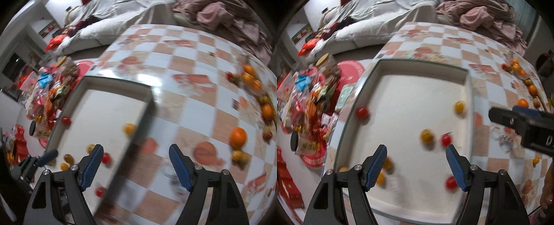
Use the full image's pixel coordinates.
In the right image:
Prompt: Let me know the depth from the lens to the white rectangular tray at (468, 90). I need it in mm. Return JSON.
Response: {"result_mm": 190}

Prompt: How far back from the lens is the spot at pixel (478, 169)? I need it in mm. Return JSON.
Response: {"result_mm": 68}

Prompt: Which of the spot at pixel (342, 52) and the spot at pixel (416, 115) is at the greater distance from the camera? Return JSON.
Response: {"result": "spot at pixel (342, 52)"}

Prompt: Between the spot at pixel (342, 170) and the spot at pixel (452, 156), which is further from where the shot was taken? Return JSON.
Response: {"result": "spot at pixel (342, 170)"}

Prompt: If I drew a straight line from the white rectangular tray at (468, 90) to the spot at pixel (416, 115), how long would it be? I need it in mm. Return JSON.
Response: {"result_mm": 115}

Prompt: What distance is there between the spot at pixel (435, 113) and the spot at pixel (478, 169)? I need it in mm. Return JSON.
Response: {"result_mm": 136}

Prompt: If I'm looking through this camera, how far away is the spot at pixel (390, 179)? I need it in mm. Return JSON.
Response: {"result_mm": 150}

